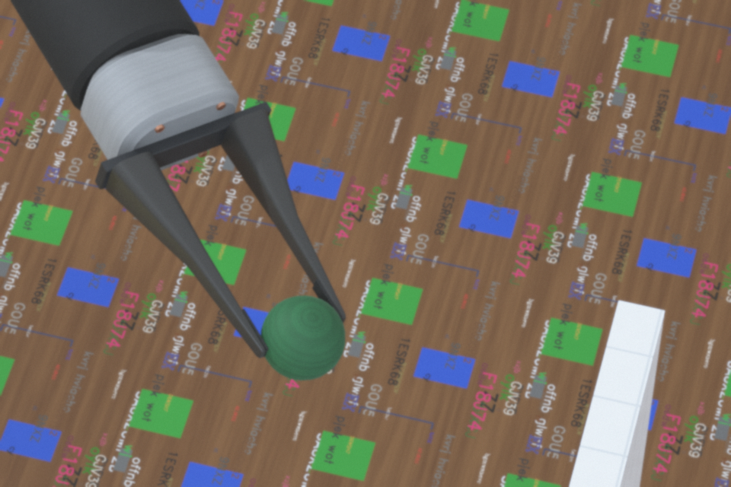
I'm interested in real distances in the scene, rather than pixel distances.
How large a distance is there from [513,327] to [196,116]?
119.1cm

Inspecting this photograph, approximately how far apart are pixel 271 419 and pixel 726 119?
19.96 inches

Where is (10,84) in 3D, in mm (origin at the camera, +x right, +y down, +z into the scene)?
(-320, -144, 2782)

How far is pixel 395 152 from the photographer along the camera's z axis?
8.984 feet

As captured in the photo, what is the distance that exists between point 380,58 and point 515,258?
0.248m

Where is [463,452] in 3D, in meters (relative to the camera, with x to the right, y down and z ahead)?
(0.081, 0.174, 2.566)

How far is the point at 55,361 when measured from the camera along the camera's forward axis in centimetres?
261.7

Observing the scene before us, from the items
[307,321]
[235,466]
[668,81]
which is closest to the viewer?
[307,321]

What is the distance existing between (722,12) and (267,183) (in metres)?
1.417

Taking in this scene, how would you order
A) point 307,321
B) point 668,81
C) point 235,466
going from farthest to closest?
1. point 668,81
2. point 235,466
3. point 307,321

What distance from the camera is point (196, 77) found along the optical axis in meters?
1.468

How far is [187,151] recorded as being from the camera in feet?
4.862

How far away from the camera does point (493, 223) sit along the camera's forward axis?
106.12 inches

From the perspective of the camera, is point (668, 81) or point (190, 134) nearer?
point (190, 134)

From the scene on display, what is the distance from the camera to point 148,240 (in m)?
2.686

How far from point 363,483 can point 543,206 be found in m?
0.320

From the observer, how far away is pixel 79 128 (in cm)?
275.4

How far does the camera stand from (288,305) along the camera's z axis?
4.694 ft

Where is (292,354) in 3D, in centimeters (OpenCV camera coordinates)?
(-3.4, 5.1, 142.4)

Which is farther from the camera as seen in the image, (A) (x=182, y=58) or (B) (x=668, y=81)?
(B) (x=668, y=81)

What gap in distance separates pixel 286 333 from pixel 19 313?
4.097ft

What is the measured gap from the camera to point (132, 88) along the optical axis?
145.8 cm
